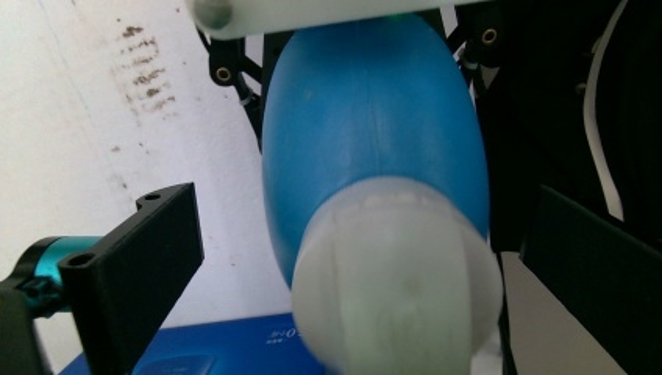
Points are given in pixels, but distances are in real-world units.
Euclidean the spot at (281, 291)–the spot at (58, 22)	0.28 m
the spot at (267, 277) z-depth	0.31 m
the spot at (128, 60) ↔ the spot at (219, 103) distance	0.08 m
